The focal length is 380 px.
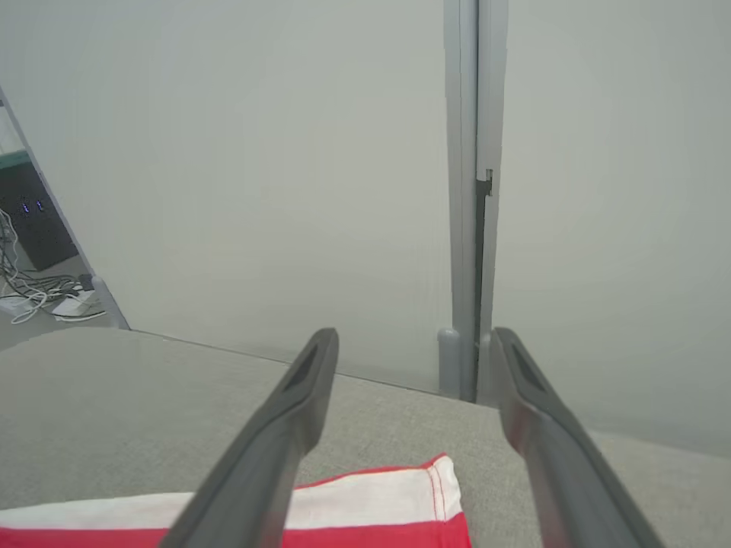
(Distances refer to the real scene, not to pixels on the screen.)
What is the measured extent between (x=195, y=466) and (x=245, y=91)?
1.679ft

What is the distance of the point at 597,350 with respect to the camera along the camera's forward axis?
497mm

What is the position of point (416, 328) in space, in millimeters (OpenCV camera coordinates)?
(90, 95, 640)

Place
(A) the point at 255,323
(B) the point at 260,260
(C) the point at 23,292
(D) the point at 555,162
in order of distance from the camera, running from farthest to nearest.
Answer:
(C) the point at 23,292 > (A) the point at 255,323 > (B) the point at 260,260 > (D) the point at 555,162

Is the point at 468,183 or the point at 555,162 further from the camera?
the point at 468,183

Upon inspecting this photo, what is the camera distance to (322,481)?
0.255 meters

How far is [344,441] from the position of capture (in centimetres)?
28.9

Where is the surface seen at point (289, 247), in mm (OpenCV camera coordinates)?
(-131, -44, 688)

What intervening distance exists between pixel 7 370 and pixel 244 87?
0.471 metres

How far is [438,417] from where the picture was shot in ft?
1.001

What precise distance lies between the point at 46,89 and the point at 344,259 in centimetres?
66.6

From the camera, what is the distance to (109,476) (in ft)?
0.936

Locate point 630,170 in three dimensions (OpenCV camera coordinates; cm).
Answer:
(29.1, -11.5, 39.2)

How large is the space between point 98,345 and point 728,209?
2.459 feet

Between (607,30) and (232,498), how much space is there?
47.9 cm

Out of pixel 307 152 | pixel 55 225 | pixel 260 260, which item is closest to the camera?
pixel 307 152

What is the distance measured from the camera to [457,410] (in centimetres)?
31.1

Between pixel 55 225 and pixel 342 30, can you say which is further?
pixel 55 225

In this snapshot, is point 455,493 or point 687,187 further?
point 687,187

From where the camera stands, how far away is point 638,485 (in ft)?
0.725

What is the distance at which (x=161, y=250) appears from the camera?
86.5cm

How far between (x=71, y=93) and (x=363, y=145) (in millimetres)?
598

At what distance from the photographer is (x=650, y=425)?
1.657 feet
